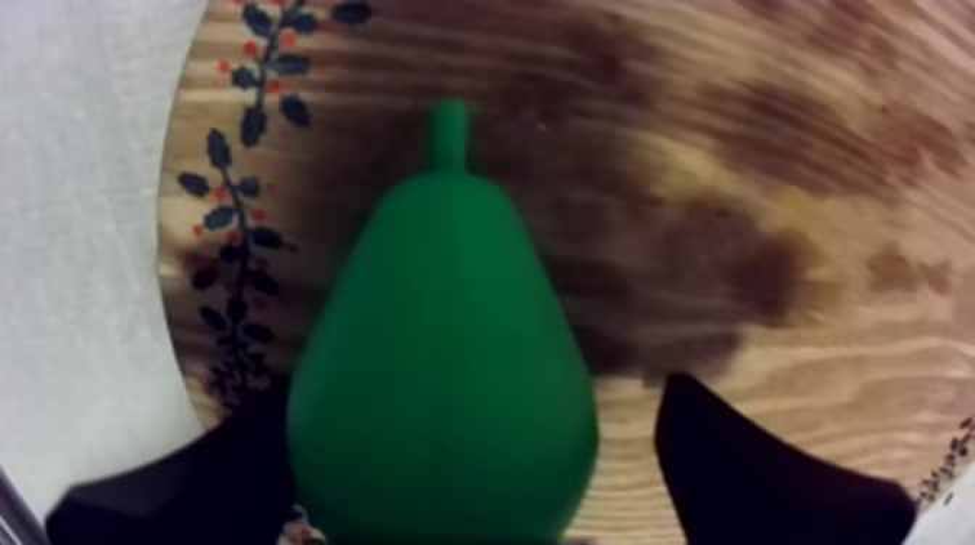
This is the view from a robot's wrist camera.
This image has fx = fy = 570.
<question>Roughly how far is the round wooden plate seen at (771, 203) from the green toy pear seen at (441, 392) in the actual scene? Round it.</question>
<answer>9 cm</answer>
